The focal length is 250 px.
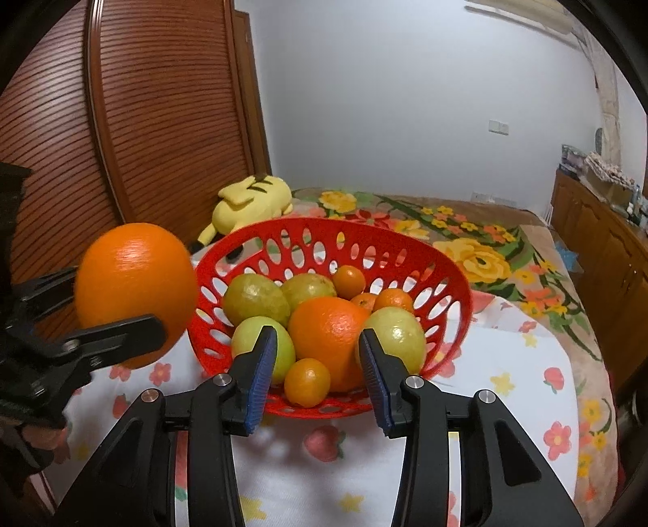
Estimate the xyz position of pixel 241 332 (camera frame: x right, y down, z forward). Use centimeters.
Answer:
(-5.7, 4.8, 17.8)

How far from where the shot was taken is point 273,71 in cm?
159.6

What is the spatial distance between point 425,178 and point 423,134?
359 millimetres

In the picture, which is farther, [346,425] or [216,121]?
[216,121]

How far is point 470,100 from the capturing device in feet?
4.055

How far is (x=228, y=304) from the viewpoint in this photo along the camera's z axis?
21.6 centimetres

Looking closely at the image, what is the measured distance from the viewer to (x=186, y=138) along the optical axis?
772mm

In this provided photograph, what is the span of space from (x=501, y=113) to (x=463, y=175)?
63.3 centimetres

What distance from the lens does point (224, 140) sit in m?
0.964

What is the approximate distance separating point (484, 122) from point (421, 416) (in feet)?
6.725

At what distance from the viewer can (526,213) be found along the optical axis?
3.160ft

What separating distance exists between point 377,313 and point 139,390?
0.937 feet

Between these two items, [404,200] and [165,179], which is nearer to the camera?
[165,179]

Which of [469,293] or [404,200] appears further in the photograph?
[404,200]

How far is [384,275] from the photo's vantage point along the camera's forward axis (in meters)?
0.281

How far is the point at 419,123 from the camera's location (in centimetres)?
151.6

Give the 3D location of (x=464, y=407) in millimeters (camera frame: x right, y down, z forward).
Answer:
(51, 48, 65)

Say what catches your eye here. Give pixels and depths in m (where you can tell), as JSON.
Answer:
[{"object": "white cloth", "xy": [506, 365], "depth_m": 0.201}, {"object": "small tangerine", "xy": [307, 382], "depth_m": 0.155}, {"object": "wooden sliding door", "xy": [81, 122]}, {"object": "basket", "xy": [458, 276], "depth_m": 0.186}]
